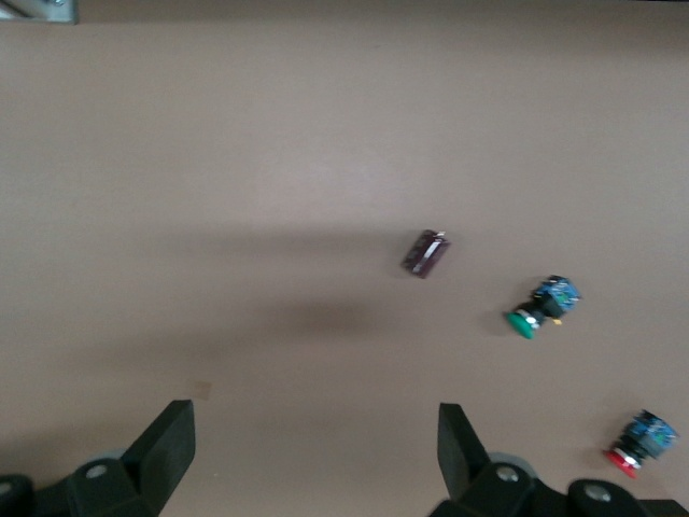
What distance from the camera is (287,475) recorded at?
1.721 feet

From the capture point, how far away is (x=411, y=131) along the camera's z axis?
0.468 m

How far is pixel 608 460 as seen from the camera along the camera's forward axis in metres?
0.534

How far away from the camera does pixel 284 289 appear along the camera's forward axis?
0.490 meters

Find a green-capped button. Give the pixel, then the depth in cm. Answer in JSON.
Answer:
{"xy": [537, 307], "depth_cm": 48.3}

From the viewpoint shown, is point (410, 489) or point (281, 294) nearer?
point (281, 294)

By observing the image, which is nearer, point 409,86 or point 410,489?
point 409,86

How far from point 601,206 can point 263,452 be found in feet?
1.665

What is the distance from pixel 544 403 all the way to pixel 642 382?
12.7 cm

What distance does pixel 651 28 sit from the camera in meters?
0.460

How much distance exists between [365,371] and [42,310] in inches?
15.24

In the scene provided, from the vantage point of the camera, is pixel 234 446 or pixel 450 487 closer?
pixel 450 487

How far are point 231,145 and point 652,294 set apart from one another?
0.532m

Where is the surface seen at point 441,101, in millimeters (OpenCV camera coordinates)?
(106, -177, 464)

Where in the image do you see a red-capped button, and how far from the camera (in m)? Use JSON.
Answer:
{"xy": [641, 442], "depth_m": 0.505}

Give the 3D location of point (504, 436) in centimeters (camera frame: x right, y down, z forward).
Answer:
(20.0, 22.4, 52.6)

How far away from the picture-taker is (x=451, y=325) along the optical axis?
502 mm

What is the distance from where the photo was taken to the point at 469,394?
0.516 metres

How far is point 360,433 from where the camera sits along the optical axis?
519mm
